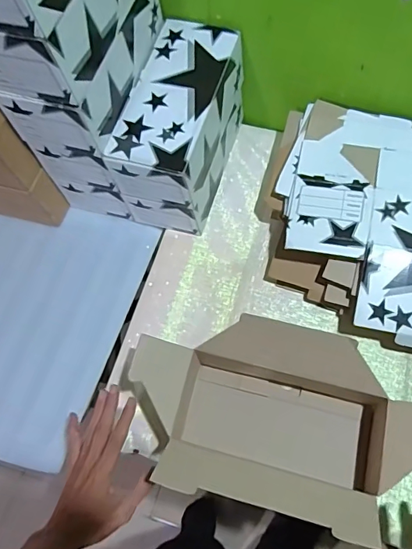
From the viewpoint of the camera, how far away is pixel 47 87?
541 millimetres

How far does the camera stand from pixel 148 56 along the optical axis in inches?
27.67

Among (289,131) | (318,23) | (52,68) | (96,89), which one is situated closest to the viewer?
(52,68)

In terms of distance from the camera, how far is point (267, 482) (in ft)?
1.784

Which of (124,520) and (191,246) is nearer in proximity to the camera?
(124,520)

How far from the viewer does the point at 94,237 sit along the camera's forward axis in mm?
802

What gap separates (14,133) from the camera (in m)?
0.649

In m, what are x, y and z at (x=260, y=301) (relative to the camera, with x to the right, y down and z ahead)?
(0.092, 0.046, 0.746)

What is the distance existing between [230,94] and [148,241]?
27.6 cm

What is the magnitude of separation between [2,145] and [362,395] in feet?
2.010

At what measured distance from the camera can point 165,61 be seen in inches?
27.59

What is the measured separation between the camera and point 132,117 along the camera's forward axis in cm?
66.5

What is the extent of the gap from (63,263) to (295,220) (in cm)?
40.7

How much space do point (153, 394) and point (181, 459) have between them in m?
0.093

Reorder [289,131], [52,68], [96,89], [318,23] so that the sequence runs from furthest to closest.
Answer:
[289,131] → [318,23] → [96,89] → [52,68]

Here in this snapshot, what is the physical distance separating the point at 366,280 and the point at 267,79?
15.39 inches

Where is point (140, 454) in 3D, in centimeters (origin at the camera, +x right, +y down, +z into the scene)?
(-9.6, 26.8, 68.1)

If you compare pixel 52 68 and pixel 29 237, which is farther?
pixel 29 237

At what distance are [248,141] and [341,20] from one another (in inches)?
10.54

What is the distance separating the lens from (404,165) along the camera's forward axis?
680 millimetres

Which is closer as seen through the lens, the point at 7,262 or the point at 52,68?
the point at 52,68

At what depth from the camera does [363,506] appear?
0.514 meters

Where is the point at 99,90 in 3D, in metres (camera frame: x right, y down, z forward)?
(-0.135, -0.235, 0.599)
